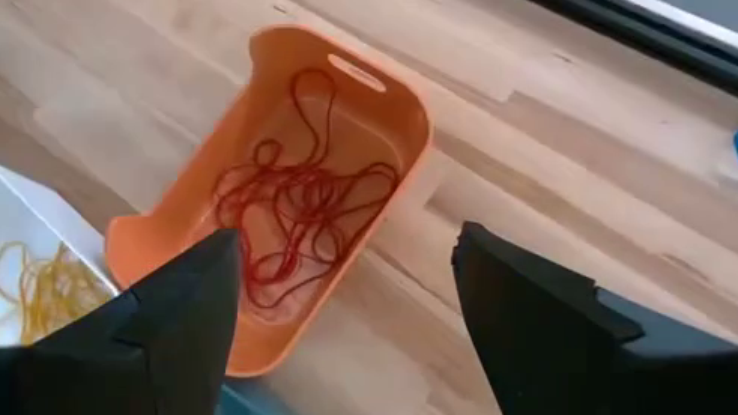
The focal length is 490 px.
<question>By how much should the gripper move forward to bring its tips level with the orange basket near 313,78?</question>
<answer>Roughly 11.0 in ahead of the tips.</answer>
